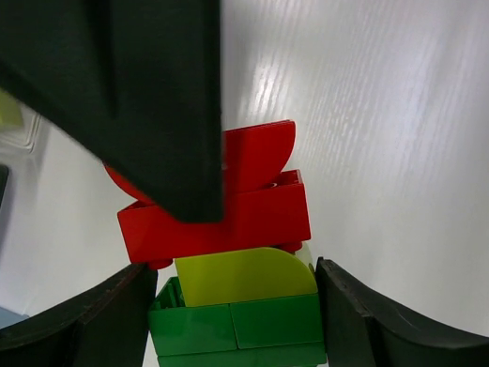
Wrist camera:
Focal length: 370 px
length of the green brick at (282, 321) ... 3.0 centimeters
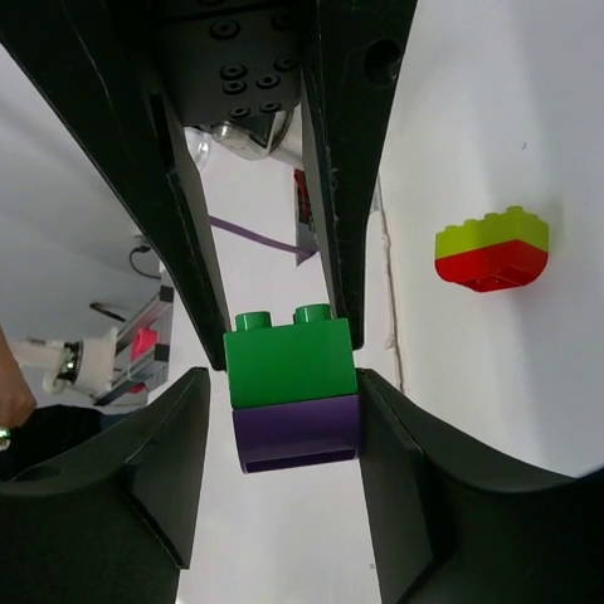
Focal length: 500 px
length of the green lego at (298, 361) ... 3.2 centimeters
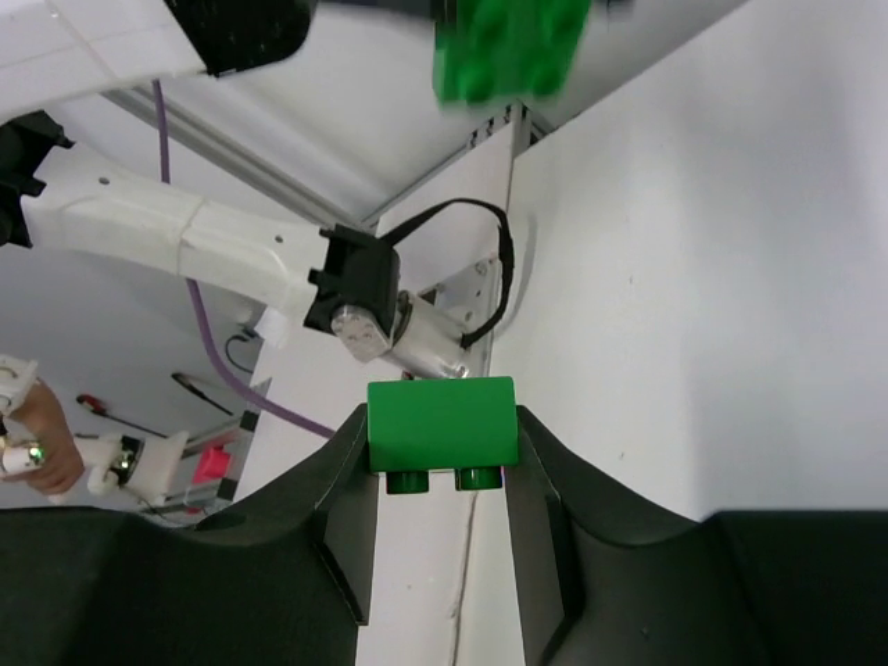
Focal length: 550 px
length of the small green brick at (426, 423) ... 3.3 centimeters
